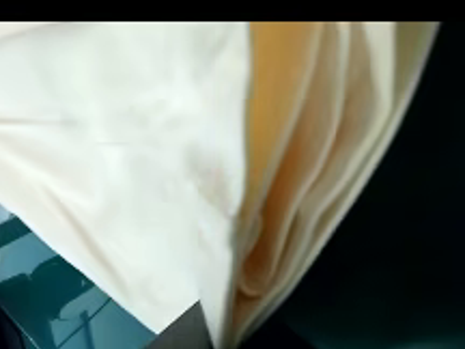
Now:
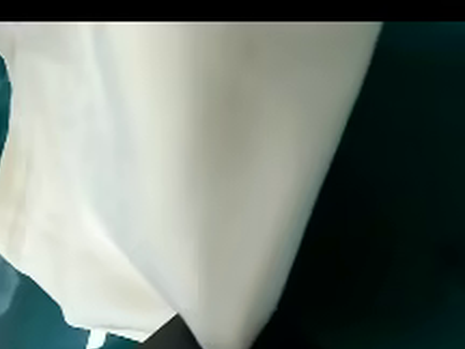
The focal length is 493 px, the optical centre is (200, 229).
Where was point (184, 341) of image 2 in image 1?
on the gripper
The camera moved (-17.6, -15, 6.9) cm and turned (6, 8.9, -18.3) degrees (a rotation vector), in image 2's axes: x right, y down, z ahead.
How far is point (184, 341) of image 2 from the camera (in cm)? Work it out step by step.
Same point in image 1: it moves with the camera, so can't triangulate
Depth ≈ 12.3 cm
